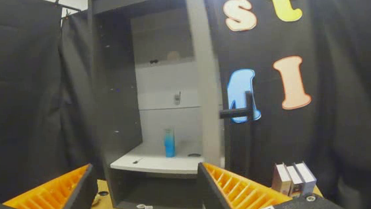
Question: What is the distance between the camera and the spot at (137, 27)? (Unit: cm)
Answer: The spot at (137, 27) lies at roughly 85.4 centimetres from the camera.

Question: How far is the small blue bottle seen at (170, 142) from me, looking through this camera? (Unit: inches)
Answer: In camera coordinates, the small blue bottle seen at (170, 142) has a depth of 29.4 inches.

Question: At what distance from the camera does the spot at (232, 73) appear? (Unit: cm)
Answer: The spot at (232, 73) lies at roughly 112.0 centimetres from the camera.

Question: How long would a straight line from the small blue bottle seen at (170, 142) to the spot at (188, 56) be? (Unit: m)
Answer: Between the small blue bottle seen at (170, 142) and the spot at (188, 56), the distance is 0.377 metres.

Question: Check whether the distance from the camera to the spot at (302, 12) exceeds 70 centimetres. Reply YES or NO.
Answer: YES.

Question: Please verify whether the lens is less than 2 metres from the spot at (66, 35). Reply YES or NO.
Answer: YES.

